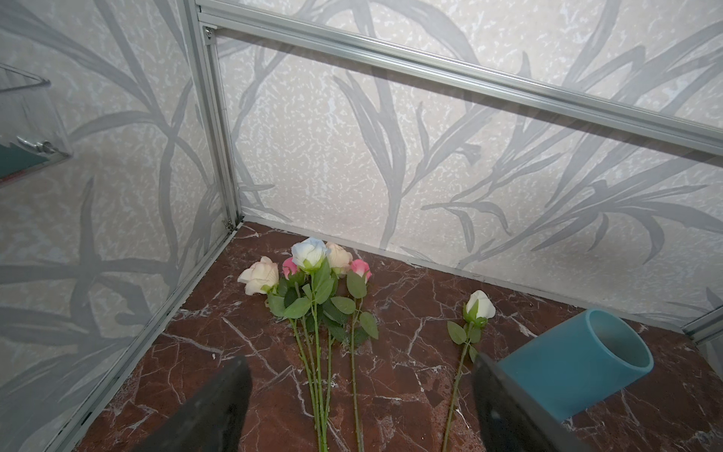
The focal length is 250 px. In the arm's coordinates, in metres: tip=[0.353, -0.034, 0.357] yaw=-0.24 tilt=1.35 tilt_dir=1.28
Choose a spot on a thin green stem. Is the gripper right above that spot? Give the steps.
Thin green stem: pixel (455, 388)
Where the gripper would land: below the image
Offset right in the image ≈ 0.237 m
Offset up in the image ≈ 0.124 m
Image right, in the arm's axes = (cos(yaw), sin(yaw)) = (cos(-0.24), sin(-0.24)) = (0.971, -0.238)
Image up, in the arm's axes = (-sin(yaw), cos(yaw)) = (0.238, 0.971)
Move = offset right · image right + offset up · image up = 0.237 · (0.971, -0.238) + 0.124 · (0.238, 0.971) = (0.260, 0.064) m
Goal = tip + move = (0.353, -0.034) + (0.260, 0.064) = (0.613, 0.030) m
Length of the move = √(0.260² + 0.064²) = 0.268 m
Lined up (within 0.02 m)? 0.268 ≥ 0.02, so no
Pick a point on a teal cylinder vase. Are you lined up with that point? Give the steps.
Teal cylinder vase: pixel (588, 356)
Where the gripper would land: below the image
Offset right in the image ≈ 0.306 m
Offset up in the image ≈ 0.092 m
Image right, in the arm's axes = (cos(yaw), sin(yaw)) = (cos(-0.24), sin(-0.24)) = (0.971, -0.238)
Image up, in the arm's axes = (-sin(yaw), cos(yaw)) = (0.238, 0.971)
Move = offset right · image right + offset up · image up = 0.306 · (0.971, -0.238) + 0.092 · (0.238, 0.971) = (0.319, 0.017) m
Goal = tip + move = (0.353, -0.034) + (0.319, 0.017) = (0.672, -0.017) m
Length of the move = √(0.319² + 0.017²) = 0.319 m
Lined up (within 0.02 m)? 0.319 ≥ 0.02, so no
